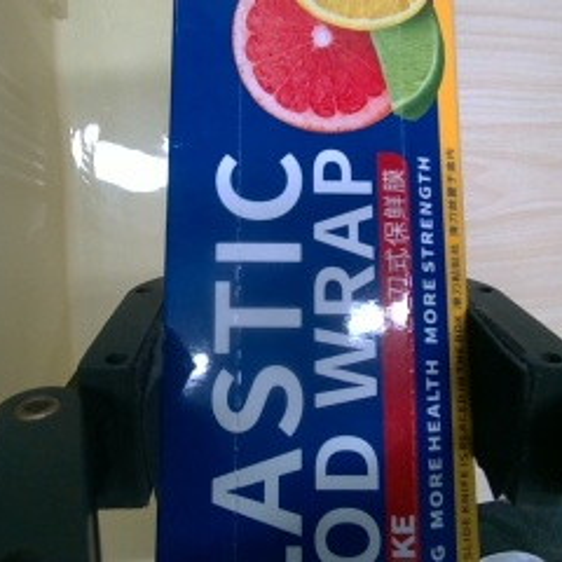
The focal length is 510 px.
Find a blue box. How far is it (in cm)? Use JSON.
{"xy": [310, 352], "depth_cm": 8.4}
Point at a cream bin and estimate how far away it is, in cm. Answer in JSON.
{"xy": [15, 211], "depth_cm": 23.3}
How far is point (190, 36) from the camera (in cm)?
9.1
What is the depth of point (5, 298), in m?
0.213
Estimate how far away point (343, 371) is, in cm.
8.4
